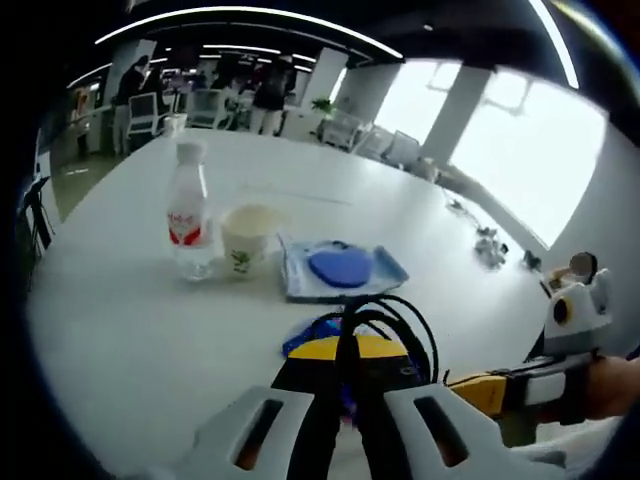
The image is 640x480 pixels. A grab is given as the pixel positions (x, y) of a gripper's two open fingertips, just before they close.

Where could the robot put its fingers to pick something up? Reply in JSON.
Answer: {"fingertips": [[410, 329], [413, 300]]}

